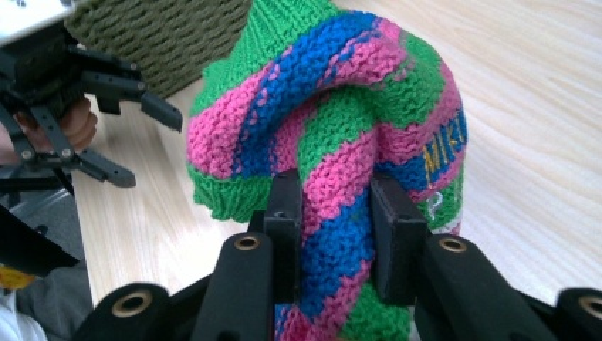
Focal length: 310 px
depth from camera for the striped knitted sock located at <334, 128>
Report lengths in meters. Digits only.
0.087

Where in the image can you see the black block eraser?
no black block eraser visible

